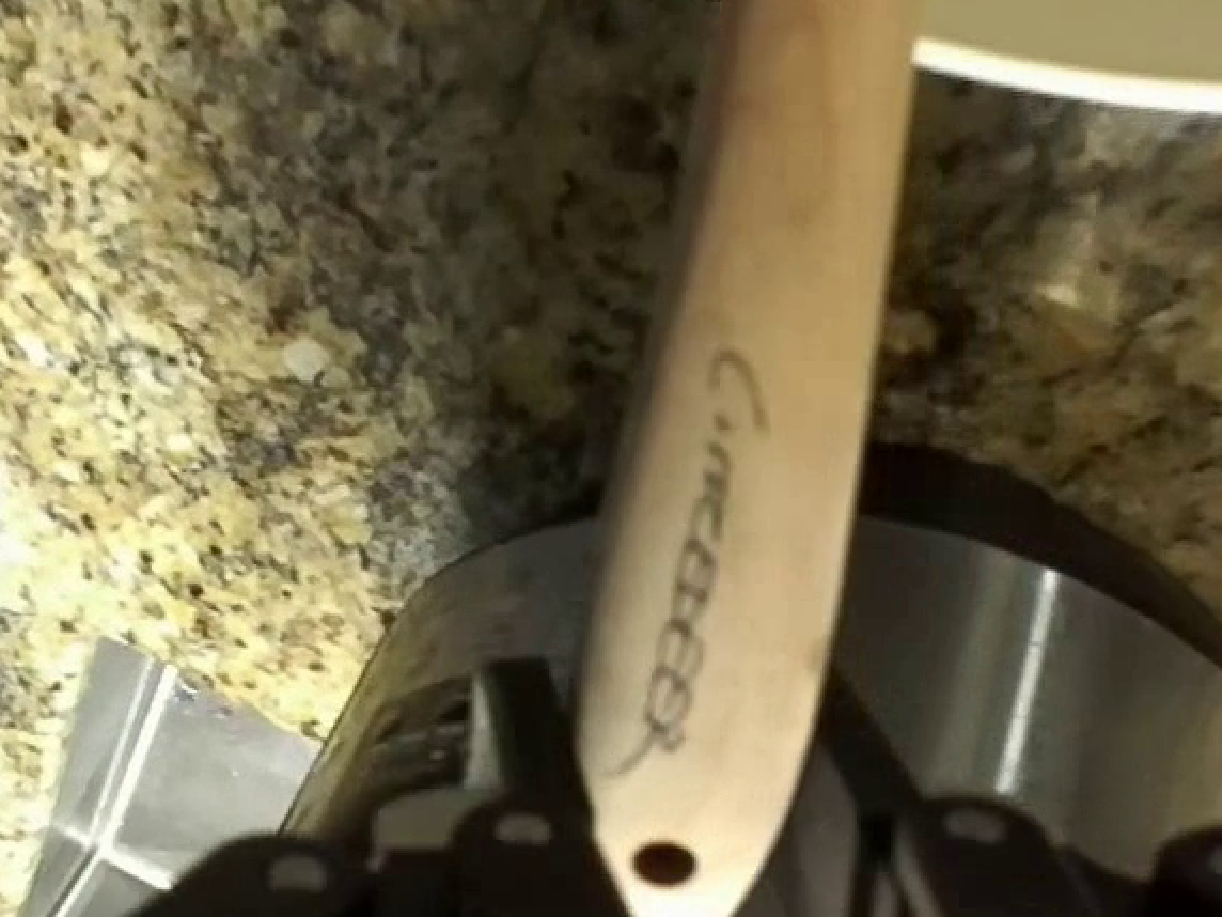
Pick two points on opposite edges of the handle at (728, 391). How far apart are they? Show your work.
Real size ≈ 2.2 cm
Edges: (641, 377), (867, 413)
Size in the image = √((867 - 641)² + (413 - 377)²) = 229 px
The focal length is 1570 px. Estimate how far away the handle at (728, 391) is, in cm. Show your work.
Depth = focal length × real size / size in the image = 1570 × 2.2 / 229 = 15.1 cm
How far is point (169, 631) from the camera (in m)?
0.560
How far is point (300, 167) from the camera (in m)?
0.382
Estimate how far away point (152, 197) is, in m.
0.408
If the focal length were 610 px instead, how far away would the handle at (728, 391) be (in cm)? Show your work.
Depth = focal length × real size / size in the image = 610 × 2.2 / 229 = 5.9 cm
